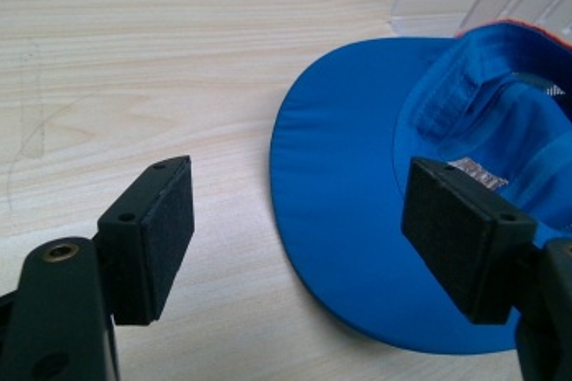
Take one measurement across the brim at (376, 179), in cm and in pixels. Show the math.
Physical size ≈ 14.5 cm
Opposite edges: (347, 47), (414, 348)
Size in the image = √((414 - 347)² + (348 - 47)²) = 308 px
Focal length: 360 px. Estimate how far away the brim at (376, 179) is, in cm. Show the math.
Distance = focal length · physical size / size in the image = 360 · 14.5 / 308 = 16.9 cm
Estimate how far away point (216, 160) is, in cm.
18.6
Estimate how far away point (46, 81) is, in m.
0.20
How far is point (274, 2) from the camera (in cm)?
27.0
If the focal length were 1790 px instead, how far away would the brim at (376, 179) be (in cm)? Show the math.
Distance = focal length · physical size / size in the image = 1790 · 14.5 / 308 = 84.3 cm
